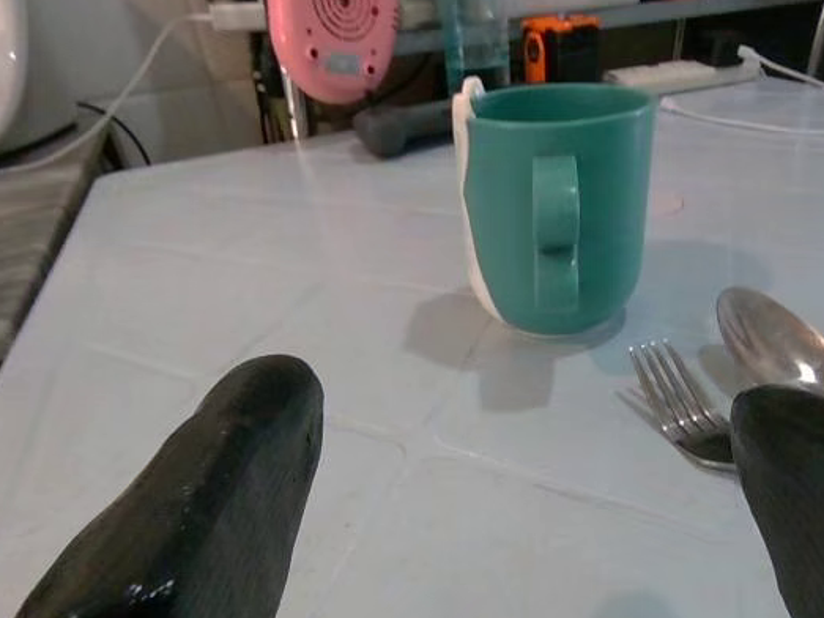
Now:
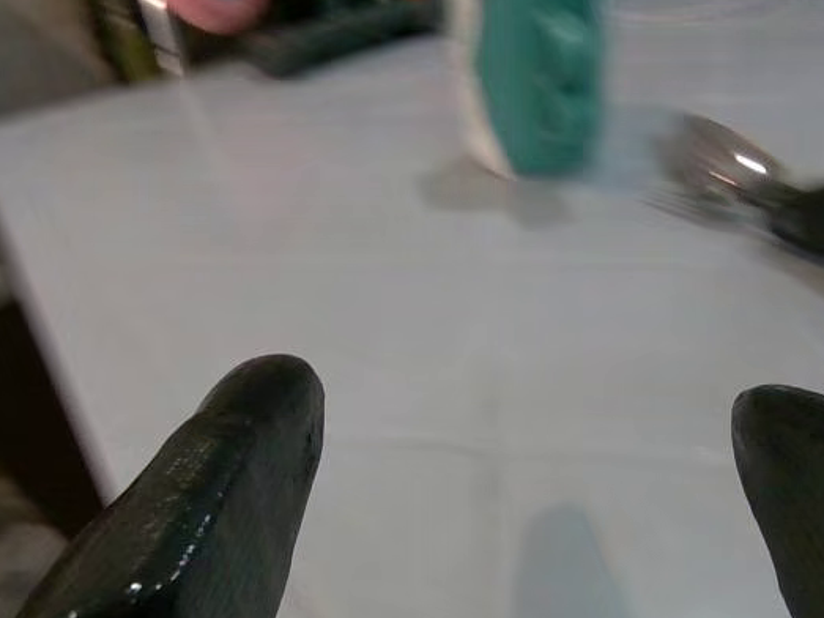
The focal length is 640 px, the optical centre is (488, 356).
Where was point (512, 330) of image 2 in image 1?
[376, 565]
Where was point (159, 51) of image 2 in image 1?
[287, 116]
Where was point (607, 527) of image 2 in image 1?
out of view
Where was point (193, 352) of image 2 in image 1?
[54, 489]
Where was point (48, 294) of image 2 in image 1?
[6, 372]
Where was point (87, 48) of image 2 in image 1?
[255, 102]
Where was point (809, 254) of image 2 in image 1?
out of view
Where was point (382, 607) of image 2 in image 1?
out of view
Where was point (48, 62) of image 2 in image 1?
[220, 112]
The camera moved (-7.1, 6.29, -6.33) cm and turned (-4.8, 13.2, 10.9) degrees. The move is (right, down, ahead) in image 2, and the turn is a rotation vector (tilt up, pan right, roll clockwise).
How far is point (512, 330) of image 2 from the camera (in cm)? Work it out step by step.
Same point in image 1: (376, 565)
Lens distortion: small
Without the rotation = (376, 565) rotated by (4.8, -13.2, -10.9) degrees = (260, 550)
Parallax in x = 260 - 512 = -252 px
Pixels from centre = 260 - 488 = -228 px
Depth = (focal length * move right - pixels from centre * move ahead) / parallax = (640 * (-7.1) - (-228) * (-6.33)) / (-252) = (-4544 - 1443.24) / (-252) = -5987.24 / (-252) = 23.8 cm
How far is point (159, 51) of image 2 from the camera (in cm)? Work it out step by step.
Same point in image 1: (287, 116)
Lens distortion: small
Without the rotation = (287, 116) rotated by (4.8, -13.2, -10.9) degrees = (42, 84)
Parallax in x = 42 - 159 = -117 px
Pixels from centre = 42 - 488 = -446 px
Depth = (focal length * move right - pixels from centre * move ahead) / parallax = (640 * (-7.1) - (-446) * (-6.33)) / (-117) = (-4544 - 2823.18) / (-117) = -7367.18 / (-117) = 63.0 cm
